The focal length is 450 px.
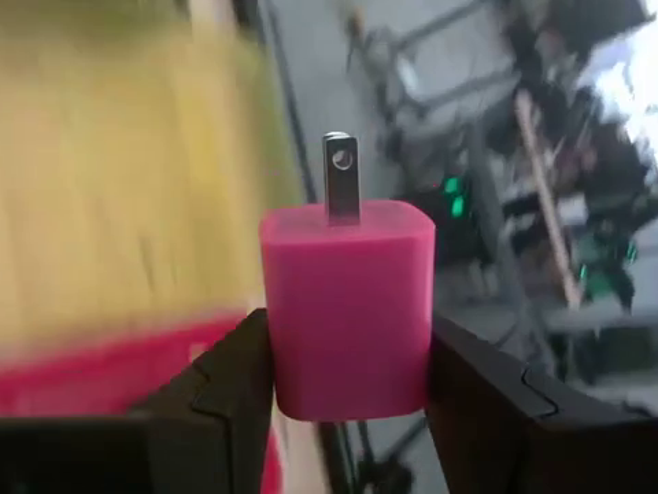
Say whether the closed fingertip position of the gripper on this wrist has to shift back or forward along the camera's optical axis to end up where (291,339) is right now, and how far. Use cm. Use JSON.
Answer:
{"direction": "back", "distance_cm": 2.5}

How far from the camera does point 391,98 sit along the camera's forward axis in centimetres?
292.3

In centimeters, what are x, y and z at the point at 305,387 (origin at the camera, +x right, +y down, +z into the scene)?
(-0.5, 2.8, 8.7)

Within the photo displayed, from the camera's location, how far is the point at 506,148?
2673mm

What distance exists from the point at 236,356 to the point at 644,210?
298.6 cm

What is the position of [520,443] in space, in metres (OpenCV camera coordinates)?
(0.026, 0.027, 0.063)

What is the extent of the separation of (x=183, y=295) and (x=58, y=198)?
10.0 centimetres

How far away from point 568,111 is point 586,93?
0.126 metres

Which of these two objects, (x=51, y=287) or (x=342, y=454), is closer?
(x=51, y=287)

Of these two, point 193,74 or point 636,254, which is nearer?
point 193,74

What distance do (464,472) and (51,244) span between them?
242 millimetres

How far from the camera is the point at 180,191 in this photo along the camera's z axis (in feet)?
1.063

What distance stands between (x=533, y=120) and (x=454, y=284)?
107.1 cm

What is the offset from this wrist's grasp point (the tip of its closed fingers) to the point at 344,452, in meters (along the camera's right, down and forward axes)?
(0.009, 0.165, 0.290)

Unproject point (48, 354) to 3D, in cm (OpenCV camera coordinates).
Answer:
(-14.8, 5.7, 22.4)

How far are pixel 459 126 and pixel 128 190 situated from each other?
9.027 ft

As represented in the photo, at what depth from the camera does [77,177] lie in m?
0.259

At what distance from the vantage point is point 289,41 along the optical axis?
87.87 inches

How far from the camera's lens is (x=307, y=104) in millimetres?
2232

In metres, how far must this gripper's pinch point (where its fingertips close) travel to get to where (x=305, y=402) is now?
0.026

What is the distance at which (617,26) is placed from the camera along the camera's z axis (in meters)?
2.334

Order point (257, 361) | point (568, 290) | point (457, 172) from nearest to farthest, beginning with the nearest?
point (257, 361)
point (568, 290)
point (457, 172)

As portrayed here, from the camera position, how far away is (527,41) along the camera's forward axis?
253.9 centimetres

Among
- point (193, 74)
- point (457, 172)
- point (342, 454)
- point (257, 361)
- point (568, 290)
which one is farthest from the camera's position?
point (457, 172)

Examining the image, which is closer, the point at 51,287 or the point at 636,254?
the point at 51,287

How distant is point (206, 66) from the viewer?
1.074 feet

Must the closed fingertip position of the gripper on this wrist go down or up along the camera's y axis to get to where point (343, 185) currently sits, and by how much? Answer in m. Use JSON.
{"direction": "up", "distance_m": 0.031}
